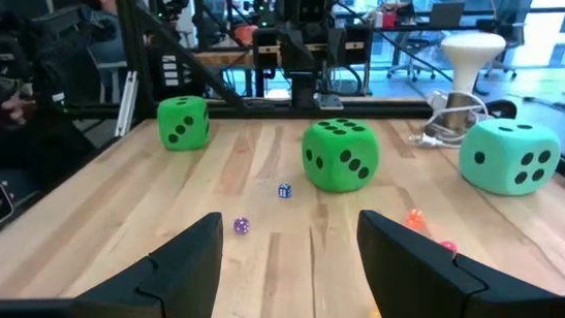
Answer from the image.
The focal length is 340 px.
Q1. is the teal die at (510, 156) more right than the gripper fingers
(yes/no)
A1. Yes

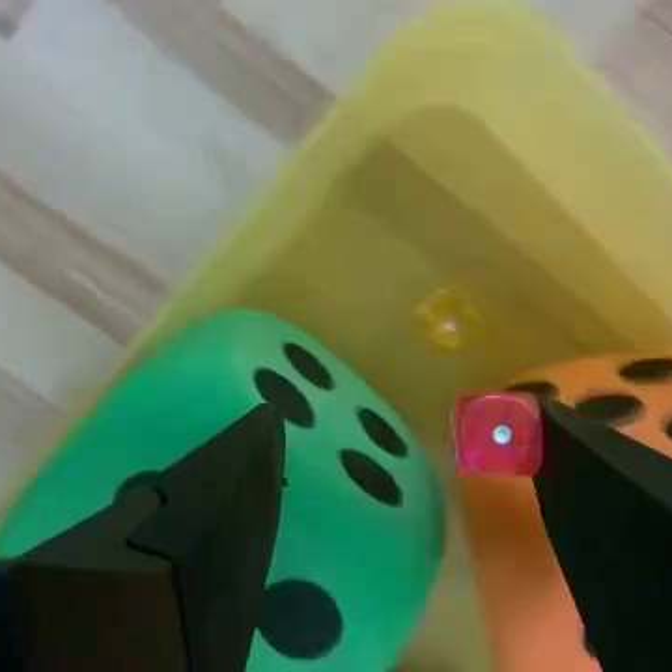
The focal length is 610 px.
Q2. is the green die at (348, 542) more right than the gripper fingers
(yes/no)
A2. No

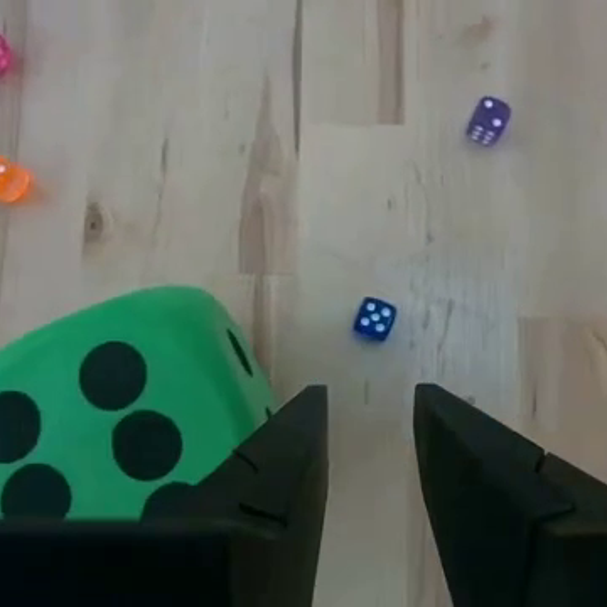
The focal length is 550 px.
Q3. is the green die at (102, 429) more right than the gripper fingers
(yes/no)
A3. No

